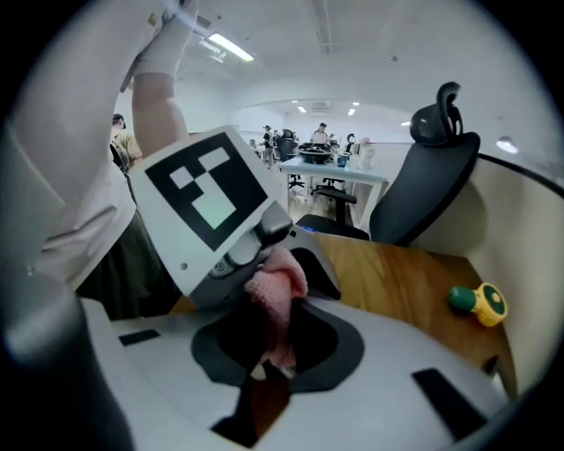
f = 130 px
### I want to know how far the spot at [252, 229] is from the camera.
10.6 cm

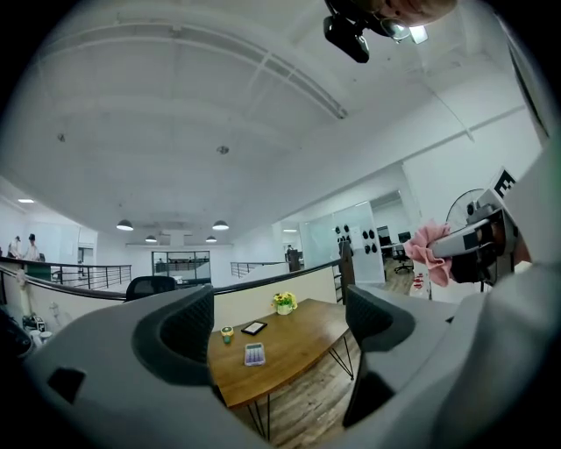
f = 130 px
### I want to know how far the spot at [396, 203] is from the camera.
351.6 cm

